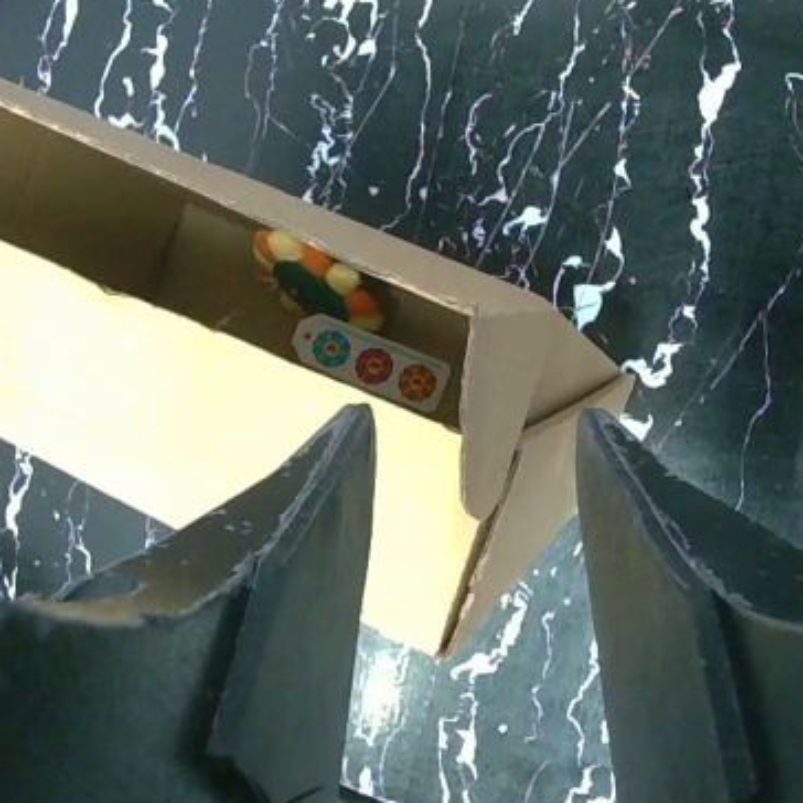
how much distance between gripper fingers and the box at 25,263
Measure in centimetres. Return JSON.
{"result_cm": 18}

